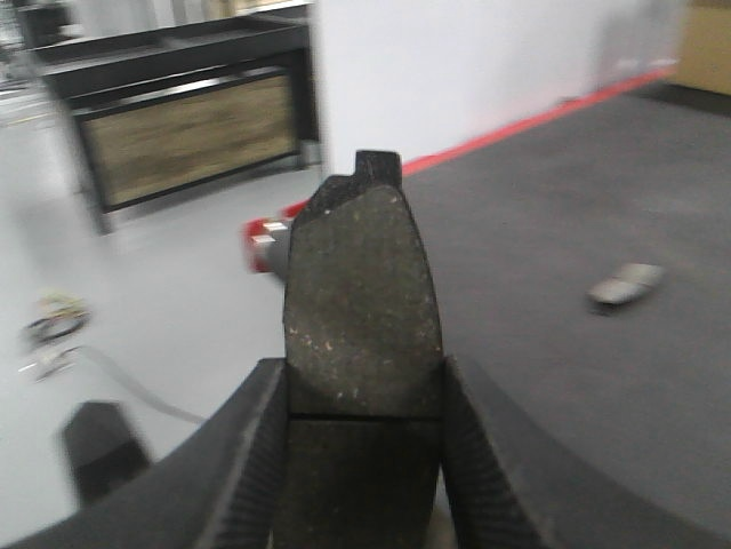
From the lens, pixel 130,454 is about 747mm away.
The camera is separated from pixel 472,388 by 99mm.
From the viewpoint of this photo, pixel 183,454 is 79mm away.
